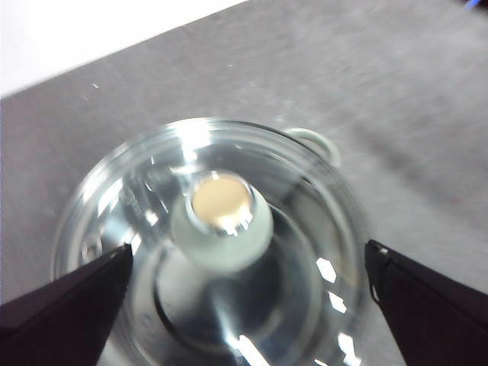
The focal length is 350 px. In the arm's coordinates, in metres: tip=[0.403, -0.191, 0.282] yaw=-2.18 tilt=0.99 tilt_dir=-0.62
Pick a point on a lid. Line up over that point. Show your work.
Lid: pixel (210, 252)
Going straight down, the gripper lands: below the picture
Offset right in the picture ≈ -0.025 m
Offset up in the picture ≈ 0.044 m
Picture right, in the arm's axes = (cos(yaw), sin(yaw)) = (cos(-2.18), sin(-2.18)) = (-0.572, -0.820)
Picture up, in the arm's axes = (-sin(yaw), cos(yaw)) = (0.820, -0.572)
Move = offset right × picture right + offset up × picture up = -0.025 × (-0.572, -0.820) + 0.044 × (0.820, -0.572) = (0.050, -0.005) m
New position = tip + move = (0.403, -0.191) + (0.050, -0.005) = (0.453, -0.196) m
Distance to move = √(0.050² + (-0.005)²) = 0.050 m
Lined up to begin with (within 0.02 m)? 0.050 ≥ 0.02, so no
